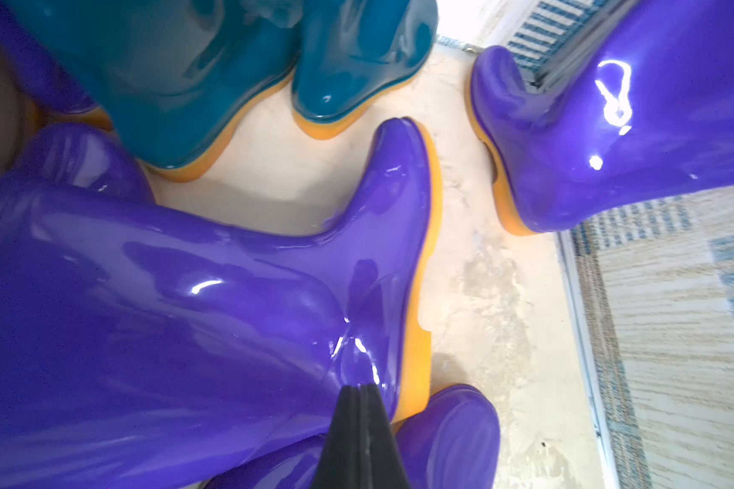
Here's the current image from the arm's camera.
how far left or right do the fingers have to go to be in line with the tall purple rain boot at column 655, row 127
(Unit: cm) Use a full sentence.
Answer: With respect to the gripper tips, the lateral displacement of the tall purple rain boot at column 655, row 127 is 22.4 cm to the right.
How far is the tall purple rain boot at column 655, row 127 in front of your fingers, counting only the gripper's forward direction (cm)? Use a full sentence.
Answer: Measured along the approach axis, the fingertips are short of the tall purple rain boot at column 655, row 127 by 17.0 cm.
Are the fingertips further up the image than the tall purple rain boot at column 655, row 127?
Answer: No.
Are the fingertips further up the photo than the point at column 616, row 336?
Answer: No.
